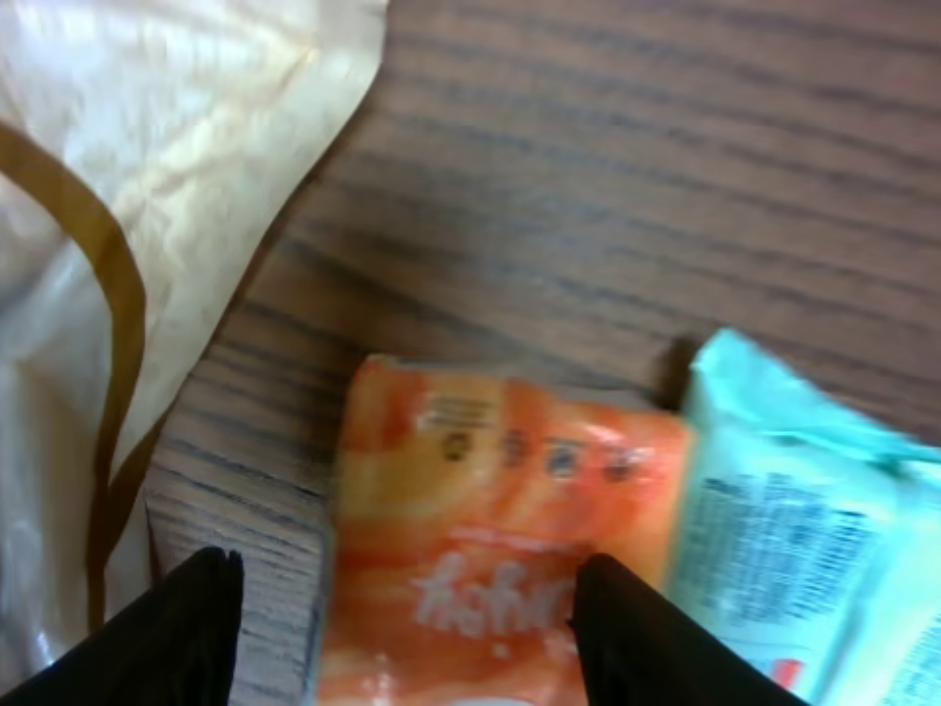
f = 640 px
Q: If the orange packet near column 506, row 481 shifted slightly right in the frame, would the horizontal distance between the orange packet near column 506, row 481 and the teal packet near column 859, row 571 shrink?
A: Yes.
Q: If a person looks straight into the lens, is the orange packet near column 506, row 481 on their right side relative to the teal packet near column 859, row 571?
A: Yes.
